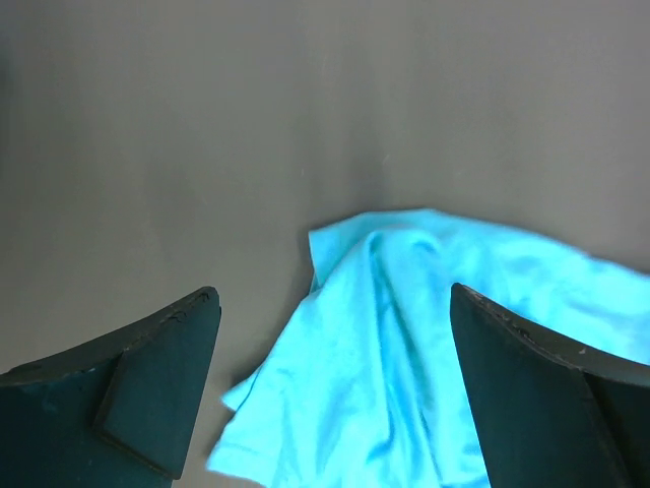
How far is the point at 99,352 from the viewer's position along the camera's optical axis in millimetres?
85

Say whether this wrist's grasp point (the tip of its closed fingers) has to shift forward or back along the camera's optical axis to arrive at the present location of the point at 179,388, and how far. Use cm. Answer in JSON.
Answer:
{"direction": "back", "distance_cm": 3.8}

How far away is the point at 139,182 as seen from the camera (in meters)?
0.242

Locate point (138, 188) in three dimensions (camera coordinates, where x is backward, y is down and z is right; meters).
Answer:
(-0.242, -0.034, -0.118)

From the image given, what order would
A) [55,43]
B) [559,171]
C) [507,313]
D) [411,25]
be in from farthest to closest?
[559,171] > [411,25] > [55,43] > [507,313]

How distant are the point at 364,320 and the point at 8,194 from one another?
0.730 ft

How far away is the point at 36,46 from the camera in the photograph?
22.6 centimetres

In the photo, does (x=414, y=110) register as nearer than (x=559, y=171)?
Yes

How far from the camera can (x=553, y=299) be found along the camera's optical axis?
10.78 inches

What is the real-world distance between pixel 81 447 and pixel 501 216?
0.909 ft

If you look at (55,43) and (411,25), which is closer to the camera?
(55,43)

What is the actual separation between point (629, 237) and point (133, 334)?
0.349 meters

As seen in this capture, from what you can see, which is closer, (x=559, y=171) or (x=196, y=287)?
(x=196, y=287)

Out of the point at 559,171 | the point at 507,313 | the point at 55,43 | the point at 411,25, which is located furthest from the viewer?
the point at 559,171

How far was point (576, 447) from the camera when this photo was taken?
70 millimetres

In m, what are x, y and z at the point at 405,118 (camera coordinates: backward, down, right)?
(-0.265, -0.085, 0.051)

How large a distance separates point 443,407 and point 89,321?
22.2cm

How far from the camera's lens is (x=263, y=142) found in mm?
252

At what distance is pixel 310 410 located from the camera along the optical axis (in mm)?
255

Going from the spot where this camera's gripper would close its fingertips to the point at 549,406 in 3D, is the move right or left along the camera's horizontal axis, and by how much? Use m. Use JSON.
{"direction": "right", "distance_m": 0.043}

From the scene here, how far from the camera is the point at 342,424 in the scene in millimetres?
248

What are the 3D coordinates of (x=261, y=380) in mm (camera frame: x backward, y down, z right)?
(-252, 86, -44)

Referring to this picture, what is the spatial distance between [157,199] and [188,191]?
0.062 ft

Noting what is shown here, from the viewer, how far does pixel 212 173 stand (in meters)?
0.248

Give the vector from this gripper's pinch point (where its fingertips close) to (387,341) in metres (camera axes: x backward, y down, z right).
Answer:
(-0.089, 0.039, 0.033)

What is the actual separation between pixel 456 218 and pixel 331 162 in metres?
0.093

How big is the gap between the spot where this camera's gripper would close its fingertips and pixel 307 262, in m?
0.115
